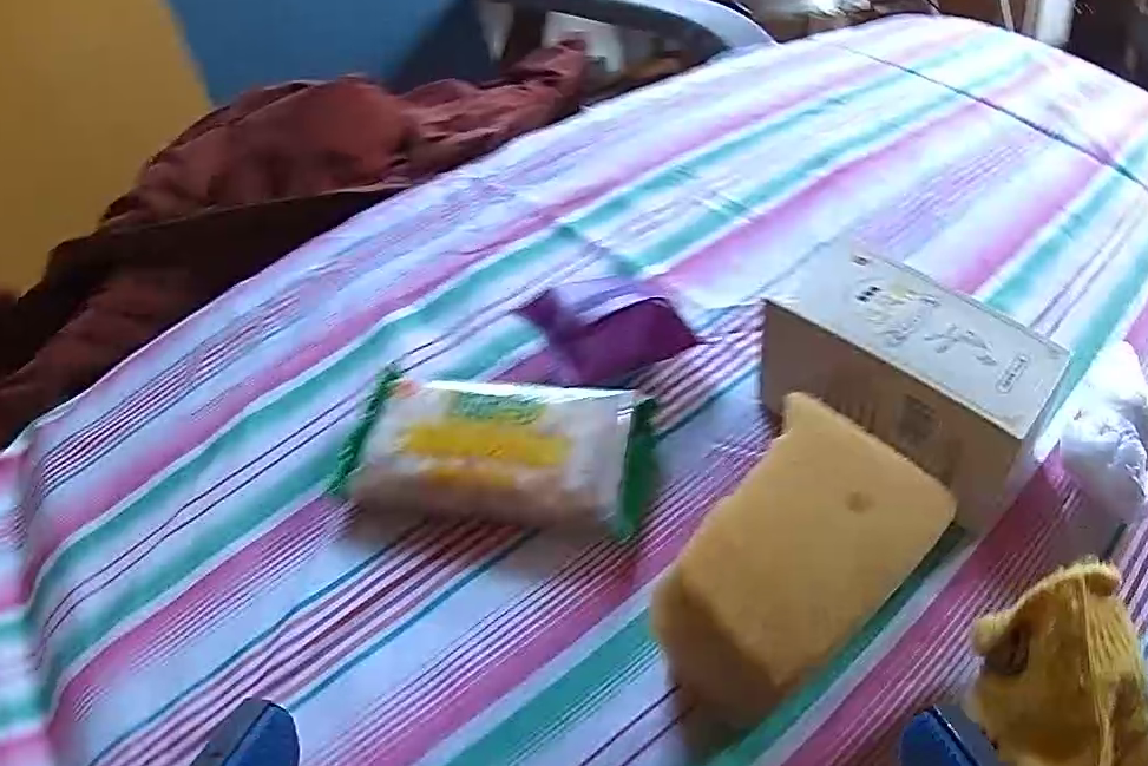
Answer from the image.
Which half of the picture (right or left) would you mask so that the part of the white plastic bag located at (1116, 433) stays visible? left
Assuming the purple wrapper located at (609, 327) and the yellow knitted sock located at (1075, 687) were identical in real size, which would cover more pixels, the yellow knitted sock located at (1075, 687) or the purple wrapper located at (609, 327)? the yellow knitted sock
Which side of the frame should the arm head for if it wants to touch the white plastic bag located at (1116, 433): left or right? right
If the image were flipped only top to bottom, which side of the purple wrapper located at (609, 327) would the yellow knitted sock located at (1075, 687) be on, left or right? right
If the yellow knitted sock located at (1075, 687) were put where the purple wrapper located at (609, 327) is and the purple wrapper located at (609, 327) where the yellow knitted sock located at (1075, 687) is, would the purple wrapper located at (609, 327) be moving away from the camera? no
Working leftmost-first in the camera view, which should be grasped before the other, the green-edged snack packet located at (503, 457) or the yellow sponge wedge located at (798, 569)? the green-edged snack packet
